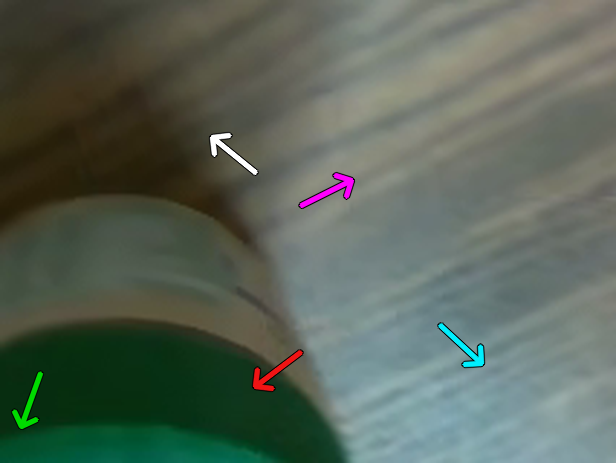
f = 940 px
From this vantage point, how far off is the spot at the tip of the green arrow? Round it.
9 cm or so.
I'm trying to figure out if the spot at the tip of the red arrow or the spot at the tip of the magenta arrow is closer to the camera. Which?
It's the spot at the tip of the red arrow.
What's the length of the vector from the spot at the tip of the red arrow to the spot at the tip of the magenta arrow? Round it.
Roughly 8 cm in a straight line.
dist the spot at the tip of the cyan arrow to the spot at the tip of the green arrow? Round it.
Estimated: 12 cm.
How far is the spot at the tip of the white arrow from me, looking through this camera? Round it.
Close to 17 cm.
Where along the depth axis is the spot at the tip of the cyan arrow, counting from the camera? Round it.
Depth: 19 cm.
